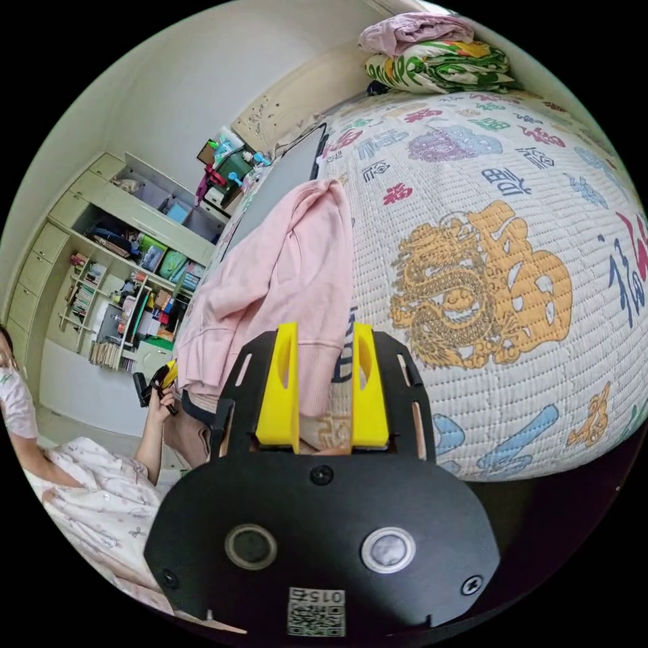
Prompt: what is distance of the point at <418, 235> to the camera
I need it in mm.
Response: Roughly 288mm

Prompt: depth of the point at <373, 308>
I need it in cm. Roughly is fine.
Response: Roughly 31cm

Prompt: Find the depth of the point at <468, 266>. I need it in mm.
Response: Roughly 226mm

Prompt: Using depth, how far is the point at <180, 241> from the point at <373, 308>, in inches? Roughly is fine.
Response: Roughly 181in

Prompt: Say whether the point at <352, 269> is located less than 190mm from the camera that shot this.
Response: No

